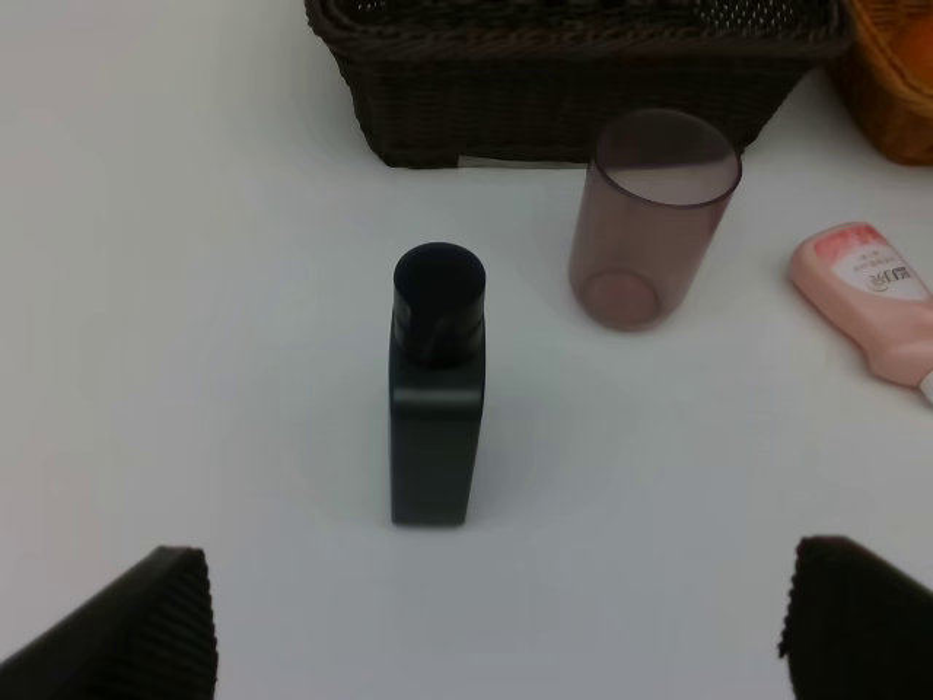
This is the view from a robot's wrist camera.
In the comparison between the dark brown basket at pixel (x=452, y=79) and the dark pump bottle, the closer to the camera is the dark pump bottle.
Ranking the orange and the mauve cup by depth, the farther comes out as the orange.
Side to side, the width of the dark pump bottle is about 3.2 cm.
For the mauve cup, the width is 6.2 cm.
